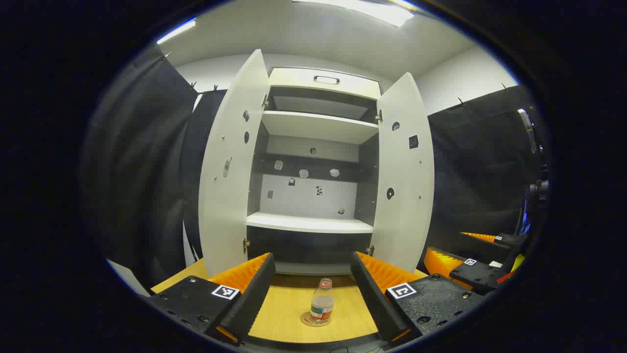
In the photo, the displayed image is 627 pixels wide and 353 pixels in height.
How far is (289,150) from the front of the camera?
2.644 ft

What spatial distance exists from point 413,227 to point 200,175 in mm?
1151

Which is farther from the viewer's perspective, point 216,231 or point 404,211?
point 404,211

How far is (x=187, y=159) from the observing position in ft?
2.610

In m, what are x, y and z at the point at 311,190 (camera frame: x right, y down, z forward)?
(-0.011, 0.066, 0.801)

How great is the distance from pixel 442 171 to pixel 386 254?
3.135 ft

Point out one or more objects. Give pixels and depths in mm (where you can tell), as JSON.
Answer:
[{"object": "round coaster", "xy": [315, 320]}, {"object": "cabinet", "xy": [313, 196], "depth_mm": 801}]

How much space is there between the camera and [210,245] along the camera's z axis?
0.248 m

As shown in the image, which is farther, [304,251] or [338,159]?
[338,159]

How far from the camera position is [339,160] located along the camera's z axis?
2.708 ft

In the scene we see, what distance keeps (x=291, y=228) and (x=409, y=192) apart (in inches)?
15.16

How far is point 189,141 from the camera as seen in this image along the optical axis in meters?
0.806

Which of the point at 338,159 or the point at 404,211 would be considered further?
the point at 338,159

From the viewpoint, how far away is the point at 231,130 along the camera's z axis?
318 mm

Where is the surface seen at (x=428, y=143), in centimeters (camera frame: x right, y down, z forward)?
(28.1, -9.9, 29.8)

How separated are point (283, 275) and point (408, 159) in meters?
0.719

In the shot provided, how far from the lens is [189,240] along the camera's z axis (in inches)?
29.56

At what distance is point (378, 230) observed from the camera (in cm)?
48.8
